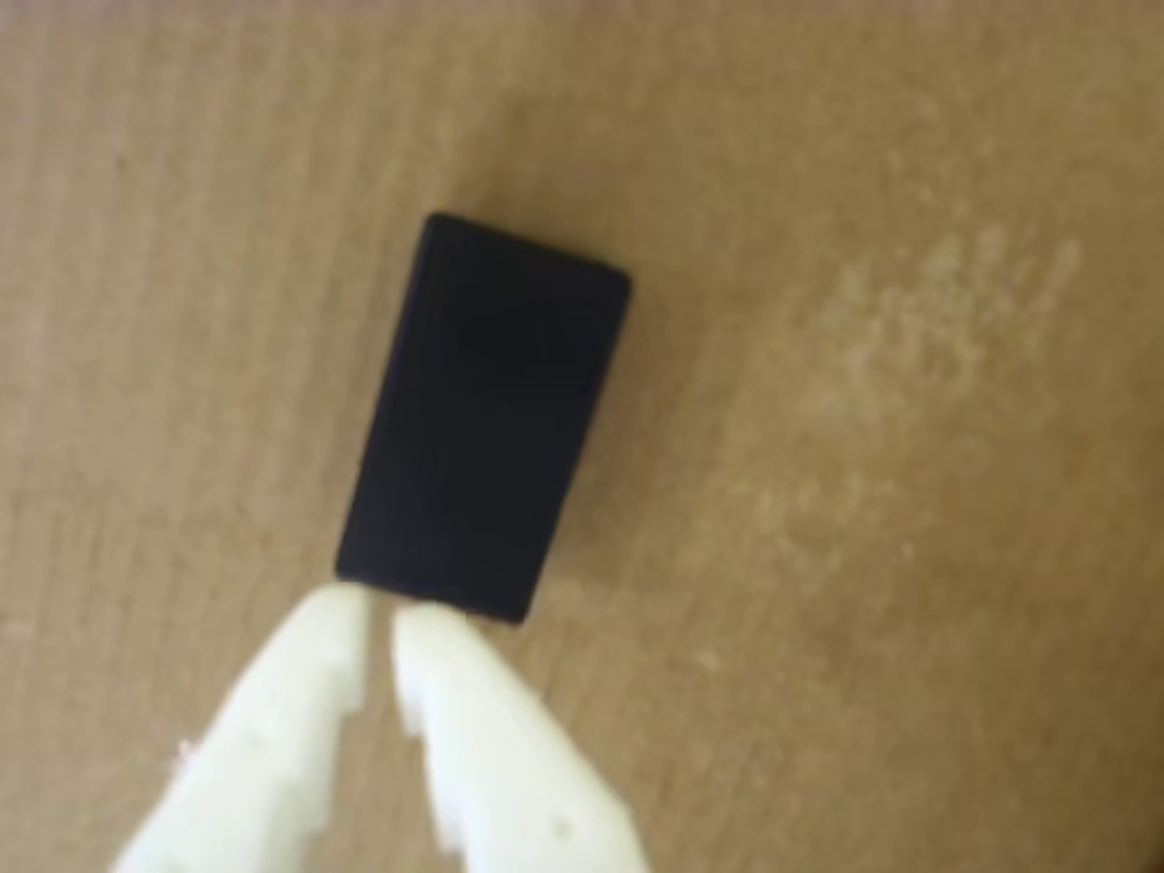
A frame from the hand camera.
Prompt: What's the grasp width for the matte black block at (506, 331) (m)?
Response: The matte black block at (506, 331): about 0.020 meters.

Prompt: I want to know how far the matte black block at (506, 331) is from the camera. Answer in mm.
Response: Estimated at 151 millimeters.

